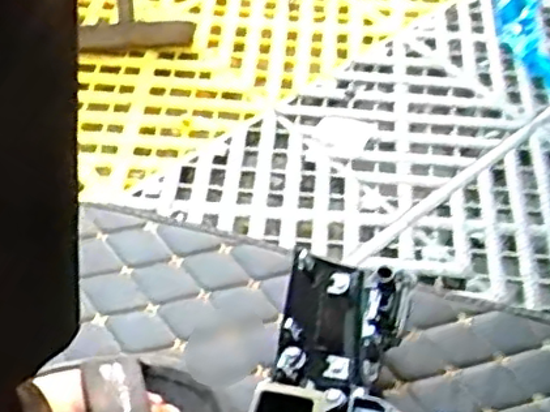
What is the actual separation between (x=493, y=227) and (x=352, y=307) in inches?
8.30

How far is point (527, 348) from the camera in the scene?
63.6 cm

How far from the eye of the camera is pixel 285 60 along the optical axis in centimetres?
89.0

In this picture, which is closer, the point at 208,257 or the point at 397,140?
the point at 208,257

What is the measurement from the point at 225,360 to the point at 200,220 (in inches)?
6.44

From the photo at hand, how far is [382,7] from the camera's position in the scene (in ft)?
3.144

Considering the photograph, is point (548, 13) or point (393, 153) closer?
point (393, 153)

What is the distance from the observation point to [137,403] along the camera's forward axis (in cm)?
54.5

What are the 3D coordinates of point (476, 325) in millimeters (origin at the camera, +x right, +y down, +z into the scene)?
(170, 101, 647)

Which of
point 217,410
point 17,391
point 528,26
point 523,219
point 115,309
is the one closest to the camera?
point 17,391

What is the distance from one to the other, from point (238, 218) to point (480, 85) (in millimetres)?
330

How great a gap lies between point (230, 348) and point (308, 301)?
8.0cm

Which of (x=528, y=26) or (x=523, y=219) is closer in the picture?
(x=523, y=219)

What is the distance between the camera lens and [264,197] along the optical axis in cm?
75.9

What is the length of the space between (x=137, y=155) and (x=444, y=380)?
37.1 centimetres

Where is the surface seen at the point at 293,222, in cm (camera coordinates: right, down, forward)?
(1.8, 1.6, 74.1)

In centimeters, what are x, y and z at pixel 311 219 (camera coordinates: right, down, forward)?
(3.5, 1.3, 74.2)

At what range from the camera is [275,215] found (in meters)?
0.741

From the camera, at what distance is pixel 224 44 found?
904 millimetres

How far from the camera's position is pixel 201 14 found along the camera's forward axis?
92.6 centimetres

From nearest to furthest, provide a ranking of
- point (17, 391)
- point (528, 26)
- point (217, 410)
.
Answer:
point (17, 391) < point (217, 410) < point (528, 26)

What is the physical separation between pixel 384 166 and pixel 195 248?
21.7 centimetres

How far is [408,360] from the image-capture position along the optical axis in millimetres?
629
